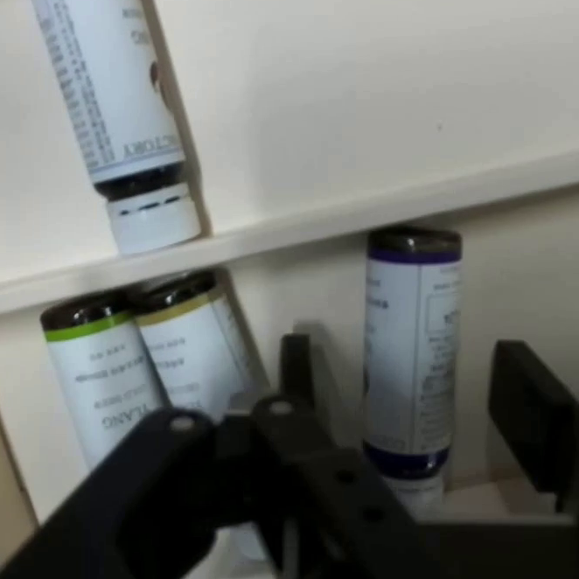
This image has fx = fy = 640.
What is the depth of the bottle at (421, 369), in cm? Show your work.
True size: about 2.4 cm
Edge pixels: (363, 367), (456, 371)
Size in pixels = sqrt((456 - 363)^2 + (371 - 367)^2) = 93 px
Distance = focal length * true size / size in pixels = 640 * 2.4 / 93 = 16.5 cm
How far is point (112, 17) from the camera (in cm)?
14.6
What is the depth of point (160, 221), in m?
0.158
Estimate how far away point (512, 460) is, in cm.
19.2
